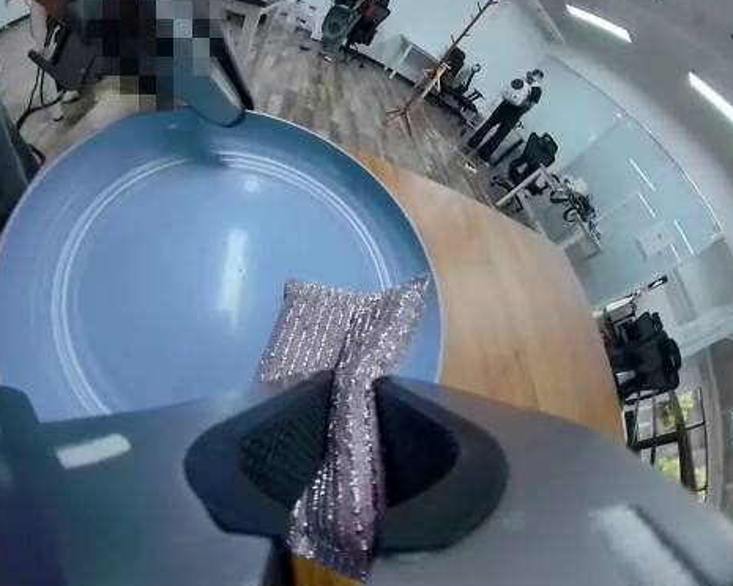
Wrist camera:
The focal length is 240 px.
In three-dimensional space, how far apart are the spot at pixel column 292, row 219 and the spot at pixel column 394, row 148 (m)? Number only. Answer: 2.252
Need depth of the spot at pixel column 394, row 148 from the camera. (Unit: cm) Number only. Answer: 197.4
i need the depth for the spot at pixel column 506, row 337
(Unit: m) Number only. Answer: 0.253
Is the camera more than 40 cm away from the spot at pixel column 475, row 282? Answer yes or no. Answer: No.
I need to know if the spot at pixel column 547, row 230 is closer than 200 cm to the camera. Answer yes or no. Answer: No.
